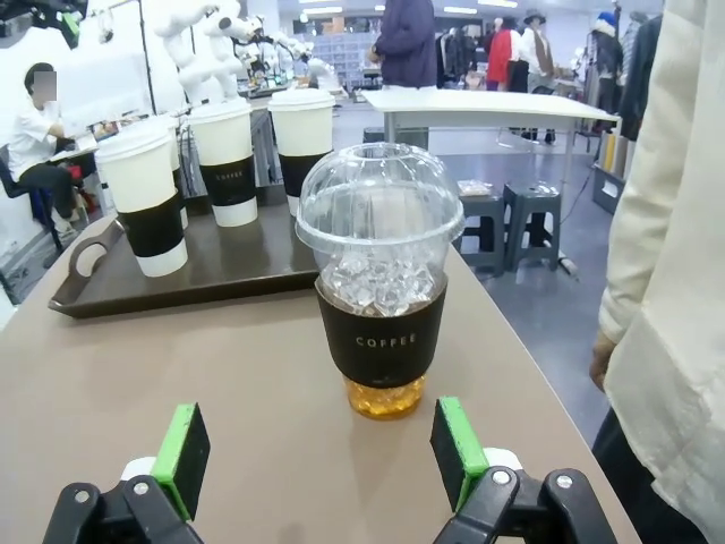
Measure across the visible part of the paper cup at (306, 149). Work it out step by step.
True size ≈ 6.9 cm
Opposite edges: (280, 155), (331, 144)
Size in pixels = sqrt((331 - 280)^2 + (155 - 144)^2) = 52 px
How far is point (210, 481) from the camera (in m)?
0.235
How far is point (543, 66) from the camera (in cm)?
403.6
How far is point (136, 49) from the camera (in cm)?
186.5
